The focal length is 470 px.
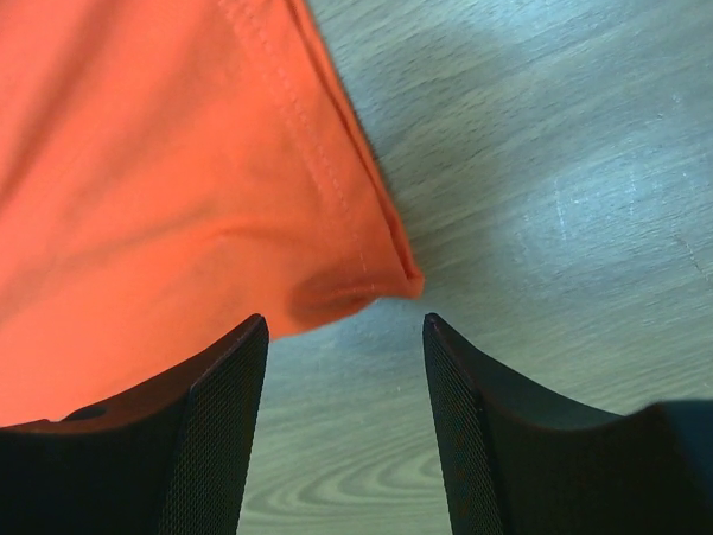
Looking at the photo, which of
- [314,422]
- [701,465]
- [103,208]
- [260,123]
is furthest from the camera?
[314,422]

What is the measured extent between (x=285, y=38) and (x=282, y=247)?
68 millimetres

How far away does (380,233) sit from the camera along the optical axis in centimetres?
15.8

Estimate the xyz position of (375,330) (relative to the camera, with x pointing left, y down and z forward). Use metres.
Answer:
(-0.007, 0.023, 0.175)

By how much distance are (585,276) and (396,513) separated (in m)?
0.134

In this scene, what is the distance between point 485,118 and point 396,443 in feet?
0.431

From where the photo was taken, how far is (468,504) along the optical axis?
0.296 ft

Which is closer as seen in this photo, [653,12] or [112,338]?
[653,12]

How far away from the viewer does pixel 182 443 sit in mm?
81

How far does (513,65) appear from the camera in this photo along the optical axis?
13.3 centimetres

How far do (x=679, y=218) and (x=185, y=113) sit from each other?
0.529 feet

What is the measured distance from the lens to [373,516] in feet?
0.694

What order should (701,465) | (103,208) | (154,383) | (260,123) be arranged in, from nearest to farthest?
(701,465), (154,383), (260,123), (103,208)

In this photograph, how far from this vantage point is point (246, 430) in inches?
4.86

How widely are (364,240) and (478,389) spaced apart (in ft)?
0.272

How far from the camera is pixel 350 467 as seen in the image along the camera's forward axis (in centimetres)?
20.3

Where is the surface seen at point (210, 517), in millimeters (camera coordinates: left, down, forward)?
(30, 51, 95)

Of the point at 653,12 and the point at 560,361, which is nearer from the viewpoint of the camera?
the point at 653,12

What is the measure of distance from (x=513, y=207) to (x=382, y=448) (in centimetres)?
11.4

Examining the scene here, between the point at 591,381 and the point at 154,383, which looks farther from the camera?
the point at 591,381

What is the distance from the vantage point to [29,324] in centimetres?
20.5

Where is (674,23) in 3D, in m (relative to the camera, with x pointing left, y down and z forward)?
(-0.085, -0.065, 0.122)

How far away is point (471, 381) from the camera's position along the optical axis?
0.091m
